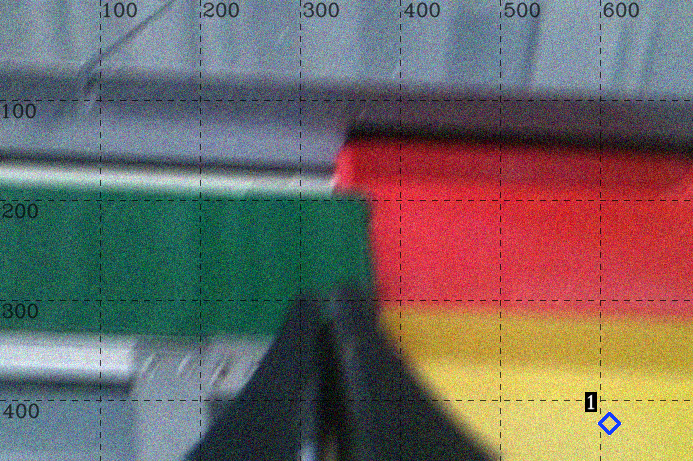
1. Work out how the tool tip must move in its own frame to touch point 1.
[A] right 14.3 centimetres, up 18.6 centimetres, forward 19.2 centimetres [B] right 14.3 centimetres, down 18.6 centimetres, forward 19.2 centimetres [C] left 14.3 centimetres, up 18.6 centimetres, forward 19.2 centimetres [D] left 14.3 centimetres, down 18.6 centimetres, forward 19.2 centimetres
B
